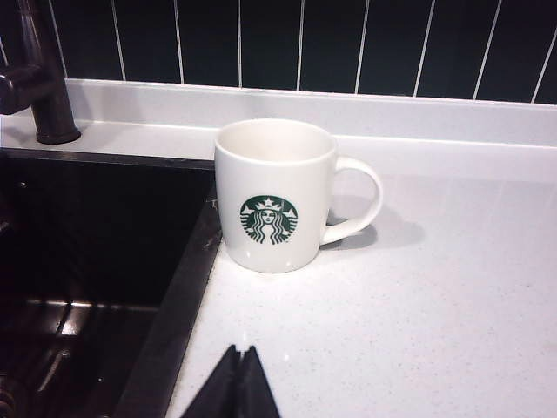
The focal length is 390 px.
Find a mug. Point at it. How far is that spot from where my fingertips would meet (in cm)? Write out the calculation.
Where the fingertips would meet: at (246, 361), depth ~ 9.6 cm
Mug: at (276, 196), depth ~ 25.4 cm
Ahead = object depth - fingertip depth = 25.4 - 9.6 = 15.8 cm
Right of the fingertips ~ 0.4 cm
Down from the fingertips ~ -4.5 cm
Total distance = sqrt(ahead**2 + right**2 + down**2) = sqrt(15.8**2 + 0.4**2 + (-4.5)**2) = 16.4 cm
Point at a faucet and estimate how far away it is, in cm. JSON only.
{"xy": [39, 78], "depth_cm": 43.7}
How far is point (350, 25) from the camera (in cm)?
49.3
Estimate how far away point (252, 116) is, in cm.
53.9
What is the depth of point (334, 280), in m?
0.288
